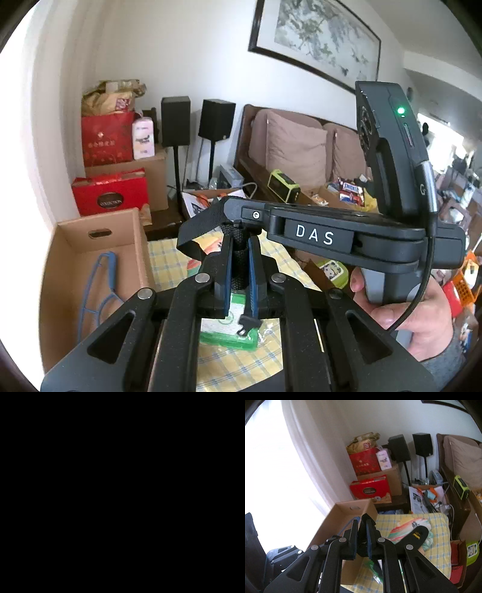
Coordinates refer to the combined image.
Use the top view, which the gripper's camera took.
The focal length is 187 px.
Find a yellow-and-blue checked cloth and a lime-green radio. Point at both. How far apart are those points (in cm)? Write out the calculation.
Yellow-and-blue checked cloth: at (168, 259), depth ~ 41.7 cm
Lime-green radio: at (284, 185), depth ~ 75.6 cm
Gap in the image plane ~ 41.1 cm
Depth gap = 75.6 - 41.7 = 33.9 cm
Total distance = sqrt(gap in the image plane**2 + depth gap**2) = sqrt(41.1**2 + 33.9**2) = 53.3 cm
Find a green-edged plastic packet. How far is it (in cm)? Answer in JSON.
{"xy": [229, 328], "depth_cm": 28.0}
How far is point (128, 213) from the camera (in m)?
0.376
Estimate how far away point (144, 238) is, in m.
0.369
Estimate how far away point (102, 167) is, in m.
0.599
